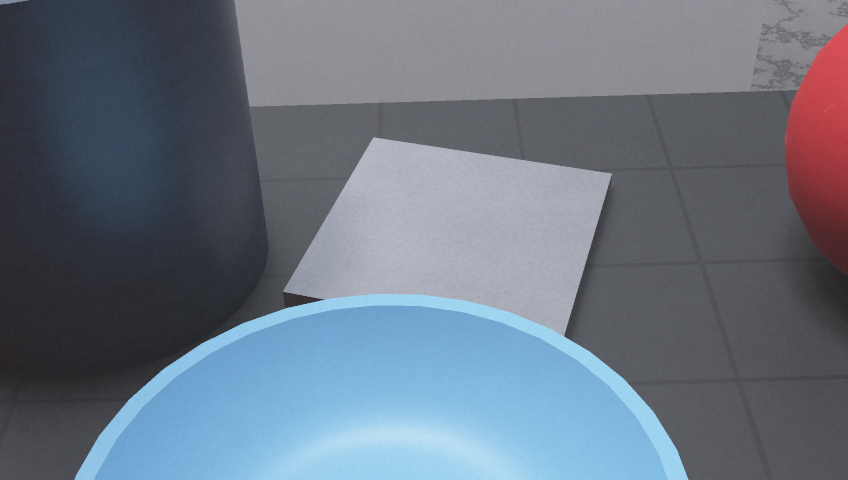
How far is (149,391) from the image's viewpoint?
18.8cm

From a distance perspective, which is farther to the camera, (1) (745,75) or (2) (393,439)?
(1) (745,75)

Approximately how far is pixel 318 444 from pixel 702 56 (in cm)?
49.0

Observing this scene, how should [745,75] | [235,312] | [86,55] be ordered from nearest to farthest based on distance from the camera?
1. [86,55]
2. [235,312]
3. [745,75]

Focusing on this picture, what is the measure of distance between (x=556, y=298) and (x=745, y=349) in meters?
0.037

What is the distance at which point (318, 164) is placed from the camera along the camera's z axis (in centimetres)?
27.2

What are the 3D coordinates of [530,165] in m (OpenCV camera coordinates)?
(0.024, -0.017, 0.263)

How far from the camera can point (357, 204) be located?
0.253 metres

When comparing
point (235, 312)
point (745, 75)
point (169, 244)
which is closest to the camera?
point (169, 244)

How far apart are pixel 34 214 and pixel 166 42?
37 mm

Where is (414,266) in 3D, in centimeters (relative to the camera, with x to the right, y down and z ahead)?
(-0.2, 0.5, 23.6)

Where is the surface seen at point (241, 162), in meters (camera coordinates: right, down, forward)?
(-0.035, -0.015, 0.221)

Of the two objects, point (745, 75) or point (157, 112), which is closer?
point (157, 112)

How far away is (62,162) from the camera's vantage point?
189mm

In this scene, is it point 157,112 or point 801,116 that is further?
point 801,116

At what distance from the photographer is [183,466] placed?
18.8 cm

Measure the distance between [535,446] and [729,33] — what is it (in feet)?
1.582

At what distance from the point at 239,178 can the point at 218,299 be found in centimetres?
2.4

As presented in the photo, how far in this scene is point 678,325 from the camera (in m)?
0.227

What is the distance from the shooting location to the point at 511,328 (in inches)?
7.80

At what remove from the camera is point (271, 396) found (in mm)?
199

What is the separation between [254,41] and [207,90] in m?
0.435

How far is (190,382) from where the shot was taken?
192 millimetres
